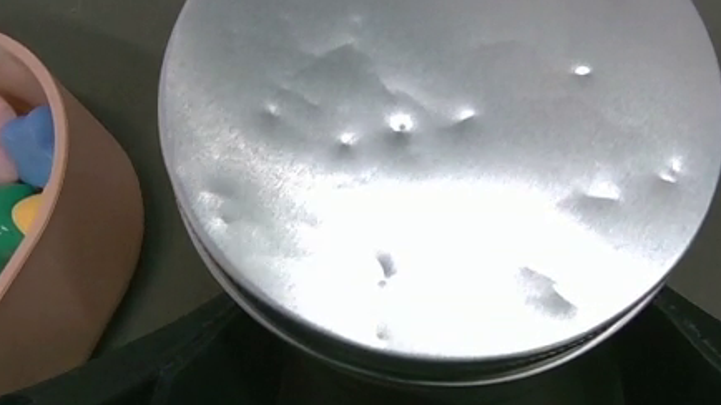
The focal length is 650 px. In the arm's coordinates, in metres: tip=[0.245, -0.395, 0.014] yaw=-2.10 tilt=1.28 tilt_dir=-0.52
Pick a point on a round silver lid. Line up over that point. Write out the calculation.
Round silver lid: pixel (442, 103)
Where the gripper would land: (449, 283)
Gap right in the image ≈ 0.003 m
Gap up in the image ≈ 0.006 m
Image right, in the arm's axes = (cos(yaw), sin(yaw)) = (cos(-2.10), sin(-2.10)) = (-0.505, -0.863)
Image up, in the arm's axes = (-sin(yaw), cos(yaw)) = (0.863, -0.505)
Move = gap right × image right + gap up × image up = 0.003 × (-0.505, -0.863) + 0.006 × (0.863, -0.505) = (0.004, -0.006) m
Goal = tip + move = (0.245, -0.395) + (0.004, -0.006) = (0.249, -0.401) m
Distance to move = √(0.004² + (-0.006)²) = 0.007 m
Lined up to begin with (within 0.02 m)? 0.007 < 0.02, so yes
